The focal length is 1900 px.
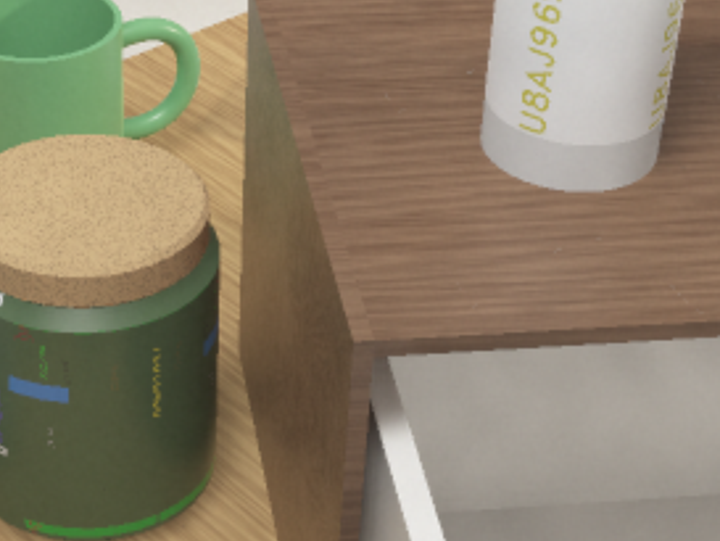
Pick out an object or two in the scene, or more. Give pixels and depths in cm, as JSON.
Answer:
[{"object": "mug", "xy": [56, 85], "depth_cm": 73.2}, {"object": "jar", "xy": [85, 336], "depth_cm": 56.7}]

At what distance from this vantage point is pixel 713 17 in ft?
2.031

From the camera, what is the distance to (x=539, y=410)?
0.617m

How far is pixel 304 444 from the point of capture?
21.98 inches

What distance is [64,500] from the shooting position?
0.605 metres

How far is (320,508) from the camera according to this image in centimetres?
53.5

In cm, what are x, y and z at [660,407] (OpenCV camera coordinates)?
(9.6, 4.4, 62.5)

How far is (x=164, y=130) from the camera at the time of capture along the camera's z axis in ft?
2.751

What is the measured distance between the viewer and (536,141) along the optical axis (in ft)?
1.719

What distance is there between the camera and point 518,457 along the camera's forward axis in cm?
62.7
